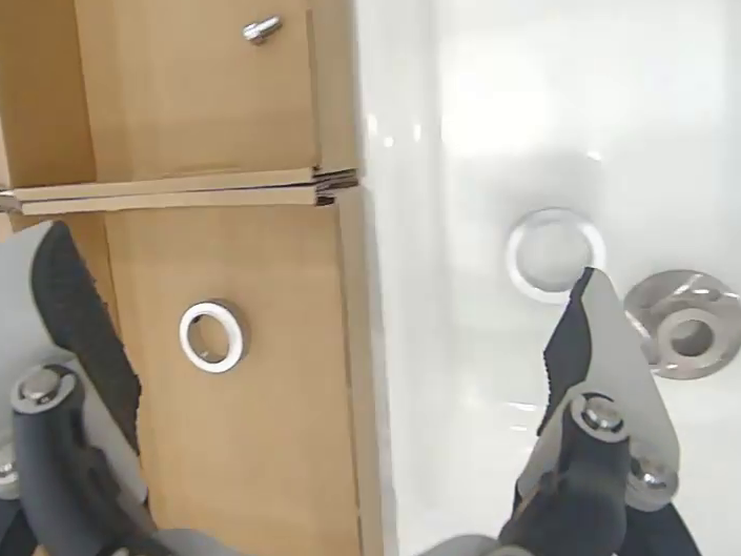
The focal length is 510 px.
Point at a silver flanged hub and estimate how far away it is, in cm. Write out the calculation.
Position in the image: (690, 317)
Endpoints: (667, 271), (713, 372)
Apparent size = sqrt((713 - 667)^2 + (372 - 271)^2) = 111 px
True size: about 5.2 cm
Depth = focal length * true size / apparent size = 510 * 5.2 / 111 = 23.9 cm
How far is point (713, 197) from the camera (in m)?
0.237
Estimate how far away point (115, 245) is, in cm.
37.8
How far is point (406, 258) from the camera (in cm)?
29.4
